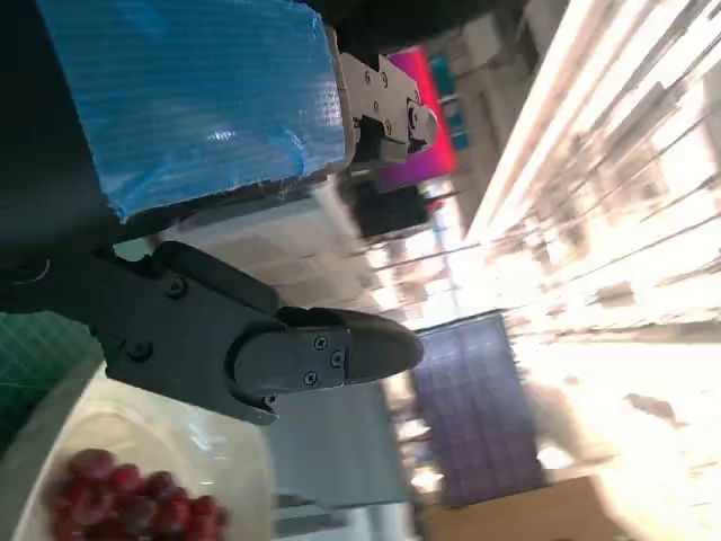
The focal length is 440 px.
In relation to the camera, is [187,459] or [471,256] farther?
[471,256]

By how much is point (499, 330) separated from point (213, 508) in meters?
1.165

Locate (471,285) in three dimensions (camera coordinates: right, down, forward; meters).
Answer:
(1.319, 0.145, 5.186)

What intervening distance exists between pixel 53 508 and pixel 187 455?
129 mm

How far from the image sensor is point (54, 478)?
0.227 m

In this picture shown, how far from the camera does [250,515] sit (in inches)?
14.55

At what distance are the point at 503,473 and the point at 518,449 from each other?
0.097m

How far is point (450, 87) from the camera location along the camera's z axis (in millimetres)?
4802

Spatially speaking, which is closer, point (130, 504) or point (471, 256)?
point (130, 504)

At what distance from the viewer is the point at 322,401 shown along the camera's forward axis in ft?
4.033

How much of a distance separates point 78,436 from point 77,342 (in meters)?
0.059

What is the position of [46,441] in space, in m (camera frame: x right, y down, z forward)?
(-0.134, 0.072, 0.188)

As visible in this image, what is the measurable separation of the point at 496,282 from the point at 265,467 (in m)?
5.124

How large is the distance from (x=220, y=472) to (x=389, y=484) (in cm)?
87.5

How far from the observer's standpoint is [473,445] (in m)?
1.365

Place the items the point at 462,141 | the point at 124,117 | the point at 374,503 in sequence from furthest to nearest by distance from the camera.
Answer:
the point at 462,141 > the point at 374,503 > the point at 124,117

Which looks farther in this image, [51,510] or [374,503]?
[374,503]

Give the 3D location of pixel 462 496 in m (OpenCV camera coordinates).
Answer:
(0.329, 0.710, 1.396)

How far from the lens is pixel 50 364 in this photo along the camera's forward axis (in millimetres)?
250

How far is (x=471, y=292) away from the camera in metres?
5.183

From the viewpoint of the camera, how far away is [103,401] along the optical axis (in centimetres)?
27.3

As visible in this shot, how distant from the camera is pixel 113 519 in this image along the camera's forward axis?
9.20 inches

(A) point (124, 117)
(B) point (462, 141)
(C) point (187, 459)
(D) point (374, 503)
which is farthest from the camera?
(B) point (462, 141)
